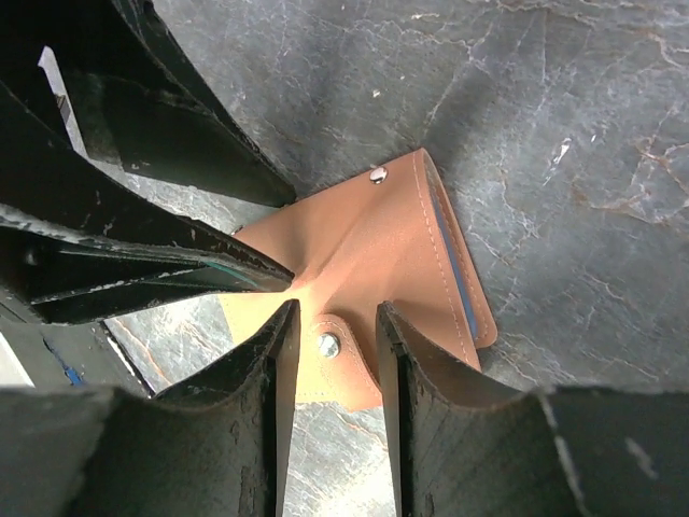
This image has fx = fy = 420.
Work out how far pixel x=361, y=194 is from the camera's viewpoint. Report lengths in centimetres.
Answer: approximately 15.2 centimetres
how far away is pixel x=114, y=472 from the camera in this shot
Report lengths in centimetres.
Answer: approximately 3.4 centimetres
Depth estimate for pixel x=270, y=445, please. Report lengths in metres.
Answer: approximately 0.086 metres
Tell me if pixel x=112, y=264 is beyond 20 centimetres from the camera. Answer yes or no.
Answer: no
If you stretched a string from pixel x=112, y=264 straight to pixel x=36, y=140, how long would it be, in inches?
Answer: approximately 2.1 inches
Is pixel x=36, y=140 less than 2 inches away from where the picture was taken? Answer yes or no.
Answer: no
